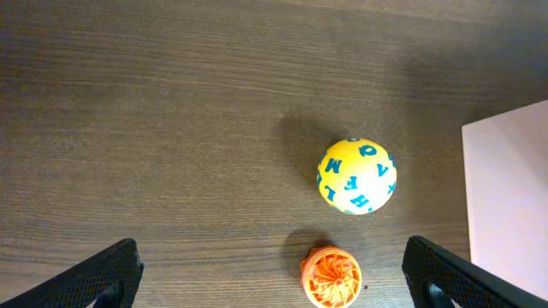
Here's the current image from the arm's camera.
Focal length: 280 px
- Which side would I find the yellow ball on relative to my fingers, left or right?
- right
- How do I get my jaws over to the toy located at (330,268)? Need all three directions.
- right by 4.8 centimetres, down by 12.1 centimetres, forward by 10.1 centimetres
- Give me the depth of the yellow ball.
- 21.6 centimetres
